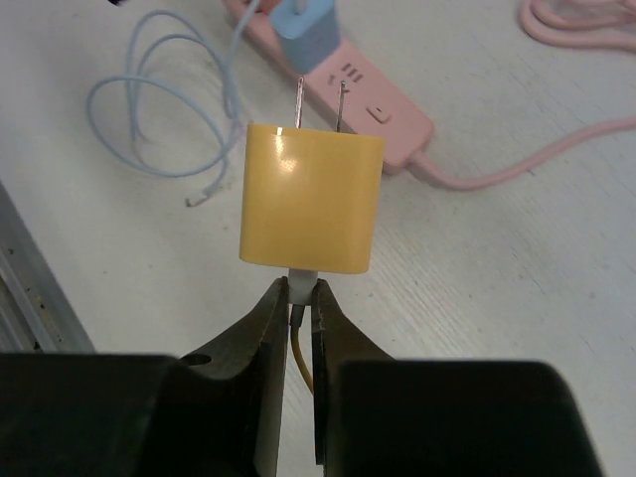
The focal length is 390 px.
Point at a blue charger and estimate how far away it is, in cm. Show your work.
Pixel: (308, 34)
Opposite edges: (279, 43), (336, 18)
Span in pixels = √((336 - 279)² + (43 - 18)²) = 62 px
Real span ≈ 4.2 cm
Depth = focal length × real span / span in pixels = 390 × 4.2 / 62 = 26.4 cm
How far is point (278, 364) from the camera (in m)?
0.11
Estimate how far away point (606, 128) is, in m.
0.28
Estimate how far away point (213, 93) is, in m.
0.32
